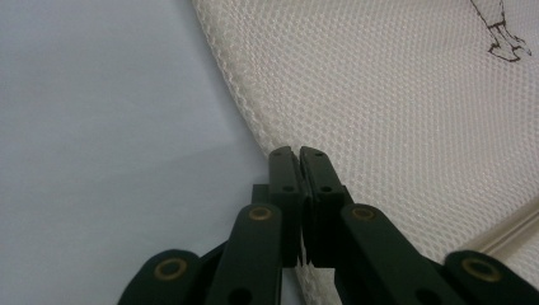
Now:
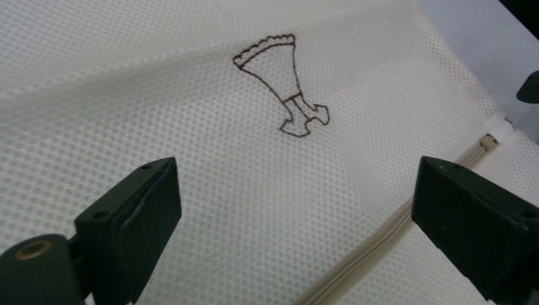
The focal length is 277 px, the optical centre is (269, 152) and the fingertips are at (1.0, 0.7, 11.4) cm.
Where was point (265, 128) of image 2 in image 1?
[475, 49]
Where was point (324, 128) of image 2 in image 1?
[530, 58]
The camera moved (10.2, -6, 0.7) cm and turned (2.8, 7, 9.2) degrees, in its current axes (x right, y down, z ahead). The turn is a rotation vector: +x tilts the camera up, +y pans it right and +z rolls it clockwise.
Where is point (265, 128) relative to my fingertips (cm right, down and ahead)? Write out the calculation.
Same point in image 1: (475, 49)
Lens distortion: small
Without the rotation = (475, 49) rotated by (-2.8, -7, -9.2) degrees = (408, 45)
Shift in x = 408 − 265 = 143 px
Pixels from centre = 408 − 269 = 139 px
Depth = (focal length × move right − pixels from centre × move ahead) ÷ shift = (277 × 10.2 − 139 × 0.7) ÷ 143 = (2825.4 − 97.3) ÷ 143 = 2728.1 ÷ 143 = 19.1 cm
Right of the camera = (x − centre x) × depth ÷ focal length = (265 − 269) × 19.1 ÷ 277 = -0.3 cm
Down from the camera = (y − centre y) × depth ÷ focal length = (128 − 152) × 19.1 ÷ 277 = -1.7 cm
Offset = (right, down, depth) − fingertips = (-0.3, -1.7, 19.1) − (1.0, 0.7, 11.4) = (-1.3, -2.4, 7.7) cm
Would the fingertips close on that exact spot? no
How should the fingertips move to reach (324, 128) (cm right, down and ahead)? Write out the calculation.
Same point in image 1: (530, 58)
Lens distortion: small
Without the rotation = (530, 58) rotated by (-2.8, -7, -9.2) degrees = (454, 47)
Shift in x = 454 − 324 = 130 px
Pixels from centre = 454 − 269 = 185 px
Depth = (focal length × move right − pixels from centre × move ahead) ÷ shift = (277 × 10.2 − 185 × 0.7) ÷ 130 = (2825.4 − 129.5) ÷ 130 = 2695.9 ÷ 130 = 20.7 cm
Right of the camera = (x − centre x) × depth ÷ focal length = (324 − 269) × 20.7 ÷ 277 = 4.1 cm
Down from the camera = (y − centre y) × depth ÷ focal length = (128 − 152) × 20.7 ÷ 277 = -1.8 cm
Offset = (right, down, depth) − fingertips = (4.1, -1.8, 20.7) − (1.0, 0.7, 11.4) = (3.1, -2.5, 9.3) cm
Would the fingertips close on that exact spot? no
